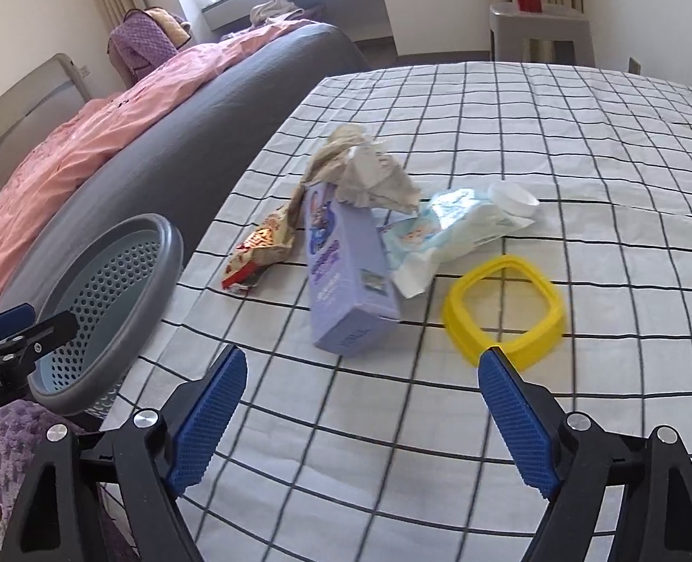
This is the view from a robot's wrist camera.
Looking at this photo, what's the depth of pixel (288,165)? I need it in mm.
About 374 mm.
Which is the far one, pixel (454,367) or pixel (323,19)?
Pixel (323,19).
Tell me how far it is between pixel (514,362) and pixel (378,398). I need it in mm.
About 79 mm.
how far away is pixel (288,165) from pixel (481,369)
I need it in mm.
About 330 mm.
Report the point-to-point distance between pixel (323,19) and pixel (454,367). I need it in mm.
About 2587 mm.
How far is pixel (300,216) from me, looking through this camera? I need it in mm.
About 309 mm.
